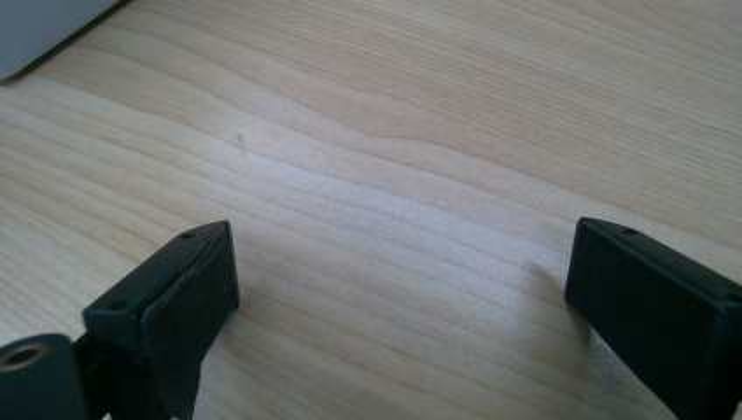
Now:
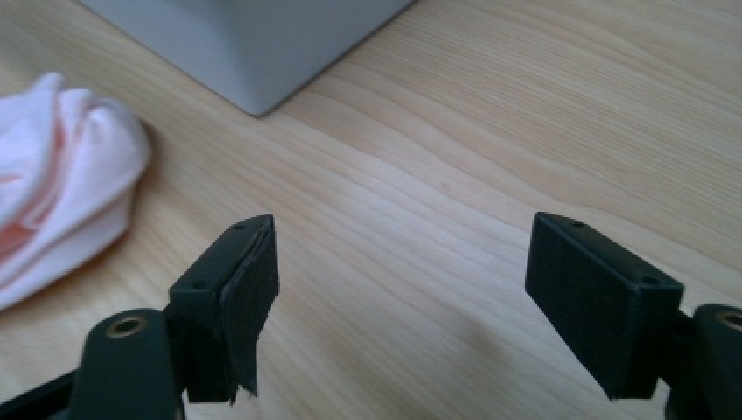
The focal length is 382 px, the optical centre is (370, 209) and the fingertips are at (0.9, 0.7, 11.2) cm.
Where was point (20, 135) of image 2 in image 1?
out of view
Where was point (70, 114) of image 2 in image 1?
out of view
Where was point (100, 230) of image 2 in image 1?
out of view
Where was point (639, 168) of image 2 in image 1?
[461, 90]
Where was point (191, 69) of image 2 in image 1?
out of view
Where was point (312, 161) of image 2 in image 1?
[74, 130]
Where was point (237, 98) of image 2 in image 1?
out of view
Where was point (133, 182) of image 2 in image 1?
out of view
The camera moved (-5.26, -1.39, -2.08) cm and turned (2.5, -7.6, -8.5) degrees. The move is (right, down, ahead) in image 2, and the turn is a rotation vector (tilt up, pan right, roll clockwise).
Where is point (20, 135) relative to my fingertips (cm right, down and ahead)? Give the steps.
In image 1: out of view, so can't triangulate
Estimated depth: about 13.9 cm
Right of the camera: about -12.9 cm
Down from the camera: about -2.7 cm
From the fingertips = (right, down, depth) - fingertips = (-12.9, -2.7, 13.9) - (0.9, 0.7, 11.2) = (-13.8, -3.4, 2.7) cm
Would the fingertips close on that exact spot? no
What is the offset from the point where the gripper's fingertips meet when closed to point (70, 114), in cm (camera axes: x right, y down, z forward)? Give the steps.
In image 1: out of view, so can't triangulate
Estimated depth: about 14.0 cm
Right of the camera = (x - centre x) * depth / focal length = (70 - 370) * 14.0 / 382 = -11.0 cm
Down from the camera = (y - centre y) * depth / focal length = (114 - 209) * 14.0 / 382 = -3.5 cm
From the fingertips = (right, down, depth) - fingertips = (-11.0, -3.5, 14.0) - (0.9, 0.7, 11.2) = (-11.9, -4.2, 2.8) cm
Would the fingertips close on that exact spot? no
